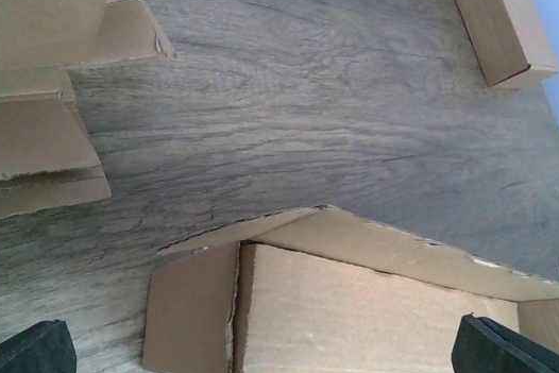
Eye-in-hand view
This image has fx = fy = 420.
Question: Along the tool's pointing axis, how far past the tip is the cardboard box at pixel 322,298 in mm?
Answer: 57mm.

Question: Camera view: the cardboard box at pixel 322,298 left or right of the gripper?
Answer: Right.

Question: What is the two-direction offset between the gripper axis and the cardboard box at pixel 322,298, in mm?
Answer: Right: 23mm, then down: 33mm.

